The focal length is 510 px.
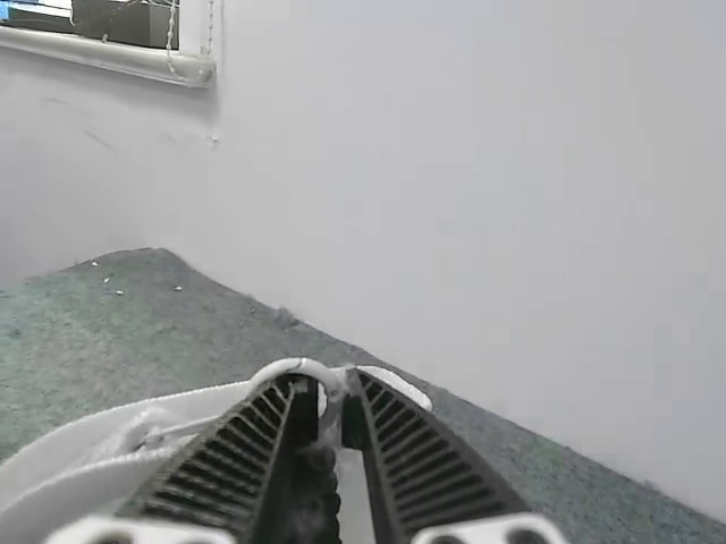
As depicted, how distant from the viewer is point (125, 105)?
676 millimetres

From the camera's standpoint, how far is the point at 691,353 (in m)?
0.420

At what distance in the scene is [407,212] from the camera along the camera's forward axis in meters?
0.514

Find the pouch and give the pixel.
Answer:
(96, 459)

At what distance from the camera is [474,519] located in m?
0.083

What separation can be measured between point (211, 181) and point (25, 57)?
39.8 centimetres

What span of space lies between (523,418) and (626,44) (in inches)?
13.55

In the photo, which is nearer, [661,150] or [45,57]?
[661,150]

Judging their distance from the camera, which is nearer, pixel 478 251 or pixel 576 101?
pixel 576 101

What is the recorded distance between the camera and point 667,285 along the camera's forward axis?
1.359ft

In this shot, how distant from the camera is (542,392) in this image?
495 millimetres

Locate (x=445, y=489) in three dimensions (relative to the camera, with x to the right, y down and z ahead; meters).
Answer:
(0.012, 0.037, 0.088)

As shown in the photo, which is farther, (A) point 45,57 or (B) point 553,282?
(A) point 45,57

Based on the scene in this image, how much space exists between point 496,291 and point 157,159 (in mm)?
472

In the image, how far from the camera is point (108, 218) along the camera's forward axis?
760mm

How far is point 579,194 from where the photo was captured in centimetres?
42.9

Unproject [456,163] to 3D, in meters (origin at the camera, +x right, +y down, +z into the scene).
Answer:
(0.076, -0.101, 0.475)

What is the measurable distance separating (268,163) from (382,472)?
1.751 feet
